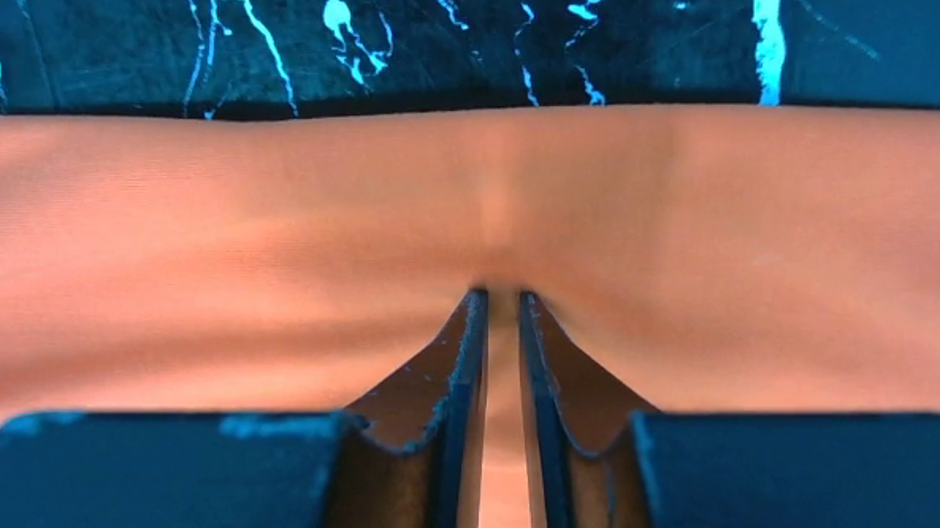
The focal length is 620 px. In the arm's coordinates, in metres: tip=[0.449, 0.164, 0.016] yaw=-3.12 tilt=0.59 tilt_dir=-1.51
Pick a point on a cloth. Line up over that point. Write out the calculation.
Cloth: pixel (744, 259)
Where the gripper would land: (501, 306)
Error right in the image ~ 0.056 m
Error up in the image ~ 0.012 m
Image right, in the arm's axes = (cos(yaw), sin(yaw)) = (cos(-3.12), sin(-3.12)) = (-1.000, -0.022)
Image up, in the arm's axes = (-sin(yaw), cos(yaw)) = (0.022, -1.000)
Move = error right * image right + error up * image up = 0.056 * (-1.000, -0.022) + 0.012 * (0.022, -1.000) = (-0.056, -0.013) m
Target = tip + move = (0.449, 0.164) + (-0.056, -0.013) = (0.393, 0.151) m
Length of the move = sqrt((-0.056)**2 + (-0.013)**2) = 0.057 m
Lined up before moving (within 0.02 m)? 0.057 >= 0.02, so no
